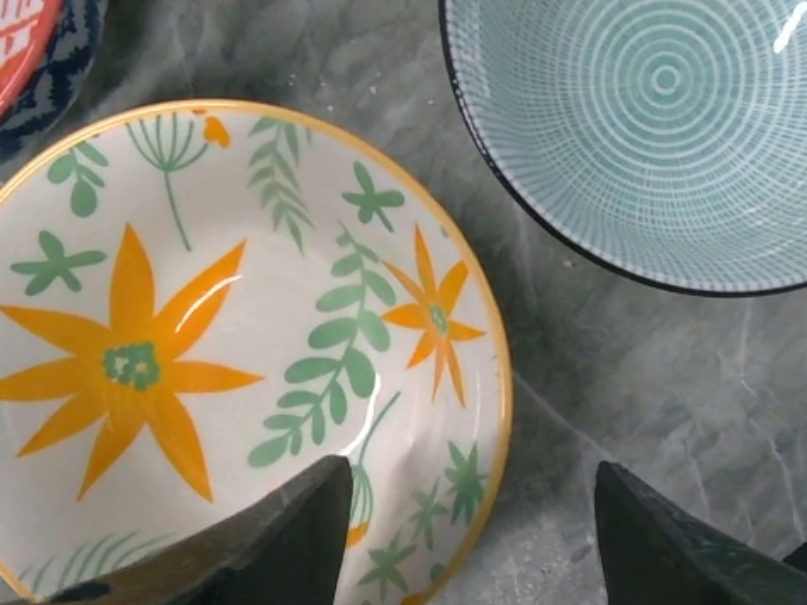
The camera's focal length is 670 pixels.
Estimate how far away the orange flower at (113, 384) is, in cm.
16.3
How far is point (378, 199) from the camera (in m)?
0.14
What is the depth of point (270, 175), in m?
0.14
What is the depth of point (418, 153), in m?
0.18
